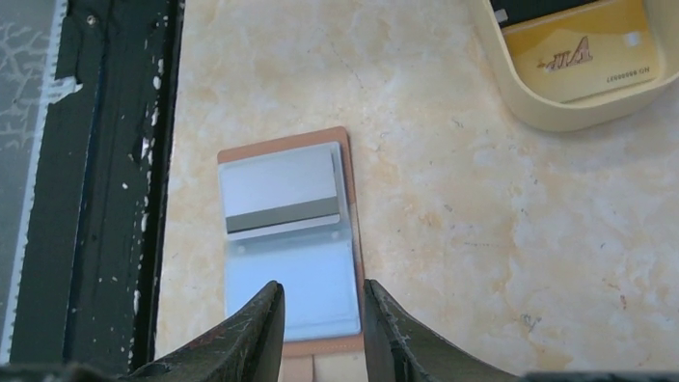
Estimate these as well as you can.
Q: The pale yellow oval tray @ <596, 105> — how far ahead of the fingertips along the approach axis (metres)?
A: 0.124
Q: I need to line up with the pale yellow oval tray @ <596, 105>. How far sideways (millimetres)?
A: right by 151
